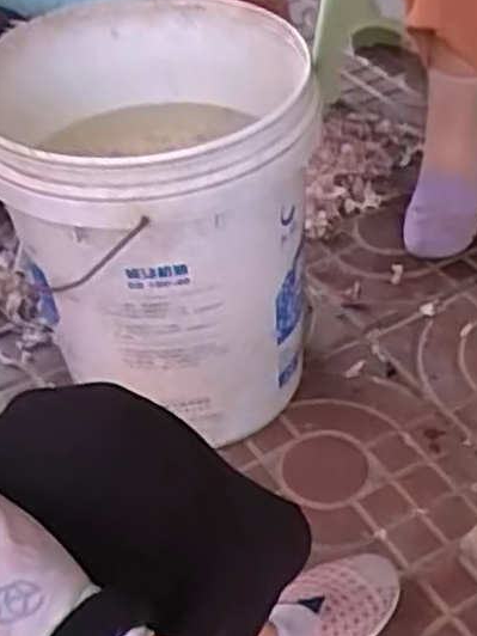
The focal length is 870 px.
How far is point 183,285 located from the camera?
76.2 cm

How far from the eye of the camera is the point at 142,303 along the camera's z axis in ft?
2.557

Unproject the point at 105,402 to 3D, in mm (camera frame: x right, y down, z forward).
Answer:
(-65, 42, 432)

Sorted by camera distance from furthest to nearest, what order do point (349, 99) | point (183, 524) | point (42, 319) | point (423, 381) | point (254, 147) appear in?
point (349, 99) → point (42, 319) → point (423, 381) → point (254, 147) → point (183, 524)

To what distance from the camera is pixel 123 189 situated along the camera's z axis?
68.0 centimetres

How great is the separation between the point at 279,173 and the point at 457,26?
1.489ft

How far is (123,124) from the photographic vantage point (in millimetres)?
928

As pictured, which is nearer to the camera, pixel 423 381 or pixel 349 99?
pixel 423 381

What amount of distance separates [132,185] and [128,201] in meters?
0.013

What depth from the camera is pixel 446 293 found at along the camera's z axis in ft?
3.547

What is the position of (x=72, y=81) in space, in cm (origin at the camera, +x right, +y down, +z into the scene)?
(-16.6, -23.6, 92.9)

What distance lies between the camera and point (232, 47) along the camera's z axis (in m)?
0.853

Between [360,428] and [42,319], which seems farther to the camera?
[42,319]

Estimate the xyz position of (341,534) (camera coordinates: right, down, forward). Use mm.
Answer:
(102, 215, 840)

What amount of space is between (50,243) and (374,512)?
1.326 ft

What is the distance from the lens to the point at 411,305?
3.516ft

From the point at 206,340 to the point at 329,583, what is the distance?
0.251 meters

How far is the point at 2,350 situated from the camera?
41.37 inches

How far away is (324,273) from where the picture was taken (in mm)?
1115

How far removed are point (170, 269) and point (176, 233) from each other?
4.4 centimetres

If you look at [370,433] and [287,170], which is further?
[370,433]

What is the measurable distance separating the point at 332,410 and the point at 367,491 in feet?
0.380

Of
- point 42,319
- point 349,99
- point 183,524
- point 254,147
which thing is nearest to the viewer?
point 183,524
